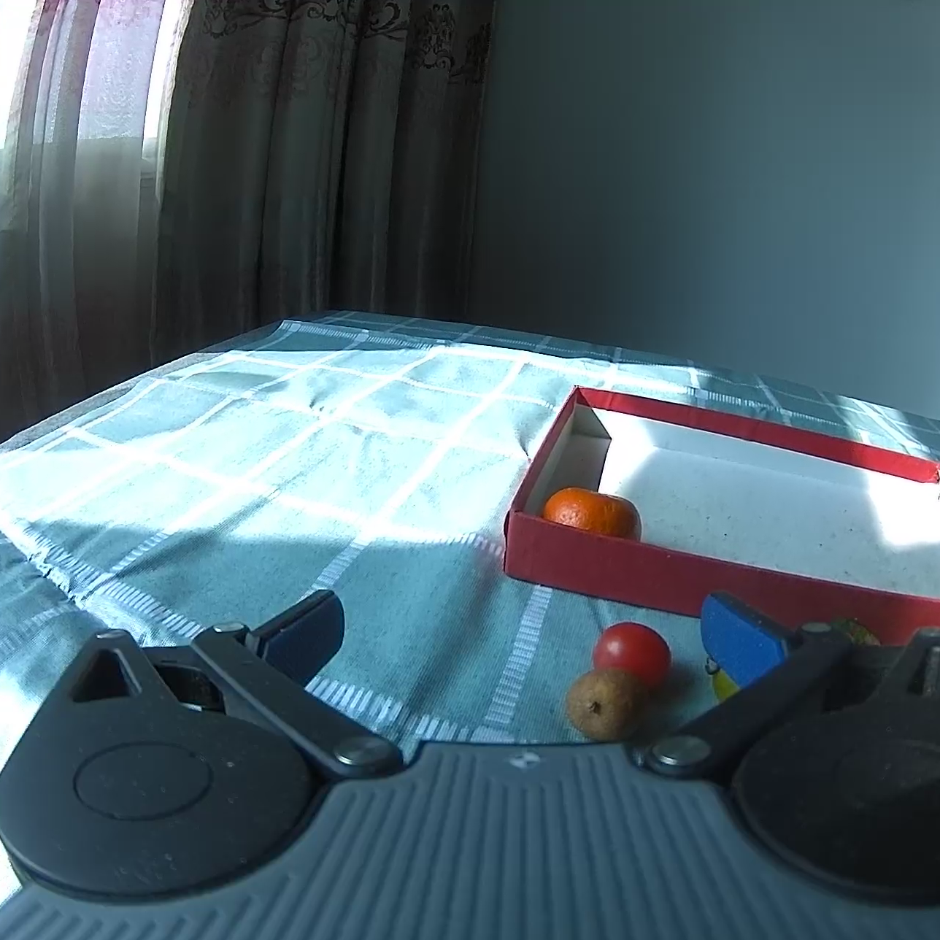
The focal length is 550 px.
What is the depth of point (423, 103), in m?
1.023
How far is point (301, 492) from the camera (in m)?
0.280
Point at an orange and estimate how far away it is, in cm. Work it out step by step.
Pixel: (581, 509)
Edges: (547, 501), (639, 521)
Span in the image = sqrt((639 - 547)^2 + (521 - 501)^2) = 94 px
True span ≈ 4.2 cm
Distance = focal length * true span / span in the image = 550 * 4.2 / 94 = 24.6 cm
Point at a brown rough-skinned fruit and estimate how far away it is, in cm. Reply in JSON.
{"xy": [605, 700], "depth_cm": 15.6}
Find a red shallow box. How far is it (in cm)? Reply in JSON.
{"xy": [808, 525], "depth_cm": 30.7}
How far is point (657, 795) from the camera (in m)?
0.052
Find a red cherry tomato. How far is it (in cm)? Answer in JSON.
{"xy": [630, 646], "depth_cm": 18.0}
